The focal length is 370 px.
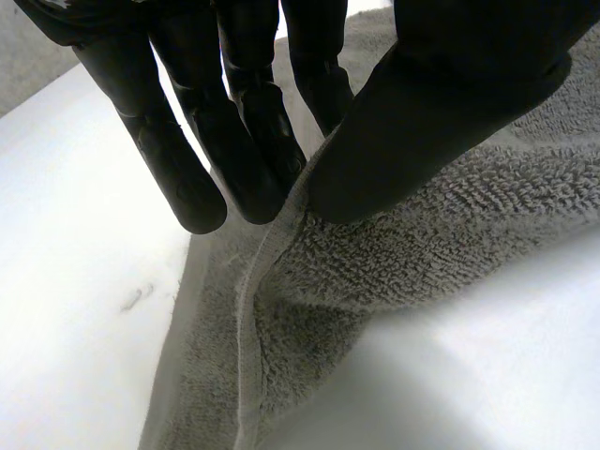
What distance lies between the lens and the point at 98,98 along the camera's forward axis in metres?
0.53

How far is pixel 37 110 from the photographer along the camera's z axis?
0.56 m

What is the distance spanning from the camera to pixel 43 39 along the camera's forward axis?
0.60 meters

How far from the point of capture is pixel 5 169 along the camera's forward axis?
0.48 meters

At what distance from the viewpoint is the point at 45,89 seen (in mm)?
601
